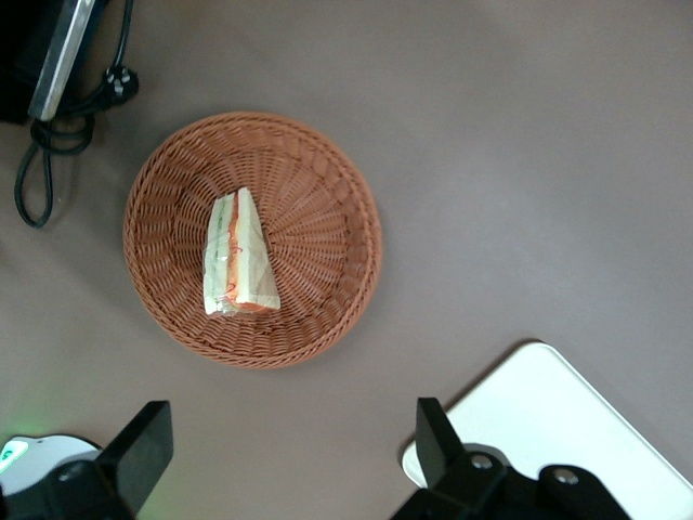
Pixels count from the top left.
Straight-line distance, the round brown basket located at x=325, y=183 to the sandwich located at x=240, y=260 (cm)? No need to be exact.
14 cm
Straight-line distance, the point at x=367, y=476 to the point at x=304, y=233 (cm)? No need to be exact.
36 cm
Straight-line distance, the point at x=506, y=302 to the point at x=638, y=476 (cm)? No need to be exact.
32 cm
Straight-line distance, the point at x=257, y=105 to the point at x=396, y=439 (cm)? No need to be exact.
47 cm
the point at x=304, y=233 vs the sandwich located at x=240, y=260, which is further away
the point at x=304, y=233
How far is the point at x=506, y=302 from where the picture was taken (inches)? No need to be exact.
21 in
